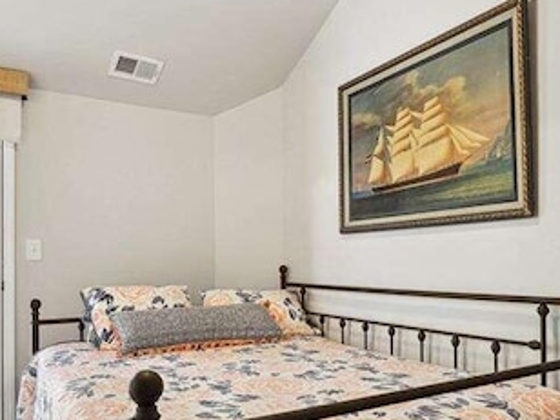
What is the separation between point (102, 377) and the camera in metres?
1.69

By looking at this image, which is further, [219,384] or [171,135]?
[171,135]

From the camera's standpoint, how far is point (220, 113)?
3.51 m

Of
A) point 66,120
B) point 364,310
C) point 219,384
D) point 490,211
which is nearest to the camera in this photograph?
point 219,384

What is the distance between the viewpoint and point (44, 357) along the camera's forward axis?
2.13 metres

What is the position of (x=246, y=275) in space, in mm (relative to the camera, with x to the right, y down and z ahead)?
(-221, 433, 3321)

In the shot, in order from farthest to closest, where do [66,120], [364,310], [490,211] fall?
1. [66,120]
2. [364,310]
3. [490,211]

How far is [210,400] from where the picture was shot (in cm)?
143

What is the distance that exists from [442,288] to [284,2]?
5.38ft

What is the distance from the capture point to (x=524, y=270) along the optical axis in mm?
1848

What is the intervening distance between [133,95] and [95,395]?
2135mm

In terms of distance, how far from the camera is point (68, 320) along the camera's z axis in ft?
8.34

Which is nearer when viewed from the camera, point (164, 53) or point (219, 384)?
point (219, 384)

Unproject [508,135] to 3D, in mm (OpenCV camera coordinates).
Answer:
(802, -253, 1895)

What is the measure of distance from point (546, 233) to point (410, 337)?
2.52 feet

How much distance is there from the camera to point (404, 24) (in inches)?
94.9

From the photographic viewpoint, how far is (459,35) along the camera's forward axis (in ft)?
6.90

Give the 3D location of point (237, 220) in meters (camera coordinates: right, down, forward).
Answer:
(-0.28, 0.08, 3.41)

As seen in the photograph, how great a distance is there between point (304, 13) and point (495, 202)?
1.52m

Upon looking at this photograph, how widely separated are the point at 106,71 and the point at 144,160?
578mm

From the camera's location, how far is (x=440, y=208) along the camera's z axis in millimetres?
2133

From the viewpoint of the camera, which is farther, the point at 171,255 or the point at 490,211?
the point at 171,255

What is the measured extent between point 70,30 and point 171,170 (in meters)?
1.02
